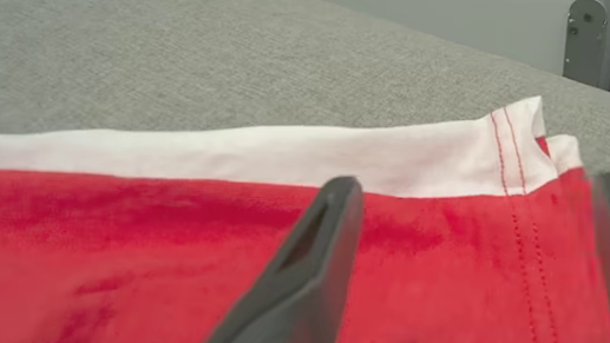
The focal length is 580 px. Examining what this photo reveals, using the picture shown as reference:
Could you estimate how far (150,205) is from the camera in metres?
0.174

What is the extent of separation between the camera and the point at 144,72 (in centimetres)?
23.7

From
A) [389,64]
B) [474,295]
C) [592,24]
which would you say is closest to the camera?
[474,295]

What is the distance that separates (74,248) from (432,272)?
0.096 meters

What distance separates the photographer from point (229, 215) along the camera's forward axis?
16.6cm

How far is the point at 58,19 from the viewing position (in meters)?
0.272

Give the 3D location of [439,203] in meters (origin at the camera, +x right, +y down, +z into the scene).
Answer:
(0.036, 0.009, 0.154)

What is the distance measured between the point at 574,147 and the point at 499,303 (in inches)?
2.11

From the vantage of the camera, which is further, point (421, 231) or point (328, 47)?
point (328, 47)

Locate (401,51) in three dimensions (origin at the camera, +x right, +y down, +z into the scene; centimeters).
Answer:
(3.7, -4.7, 22.2)

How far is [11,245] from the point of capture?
0.590ft

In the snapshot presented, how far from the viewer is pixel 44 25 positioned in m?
0.269

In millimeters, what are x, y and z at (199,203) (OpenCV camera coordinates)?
(-27, 8, 169)

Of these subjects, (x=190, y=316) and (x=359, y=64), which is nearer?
(x=190, y=316)

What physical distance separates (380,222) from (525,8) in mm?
385

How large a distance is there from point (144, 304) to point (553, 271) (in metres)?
0.100

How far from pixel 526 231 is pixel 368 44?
0.113 metres

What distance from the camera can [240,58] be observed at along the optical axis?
23.3 centimetres

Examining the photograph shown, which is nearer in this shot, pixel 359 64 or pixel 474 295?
pixel 474 295

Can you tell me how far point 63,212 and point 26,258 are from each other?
1.5cm

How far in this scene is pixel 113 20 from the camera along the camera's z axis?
0.264 metres

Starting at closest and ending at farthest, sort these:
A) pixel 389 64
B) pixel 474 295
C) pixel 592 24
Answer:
pixel 474 295 → pixel 389 64 → pixel 592 24

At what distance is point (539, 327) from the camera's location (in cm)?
12.6
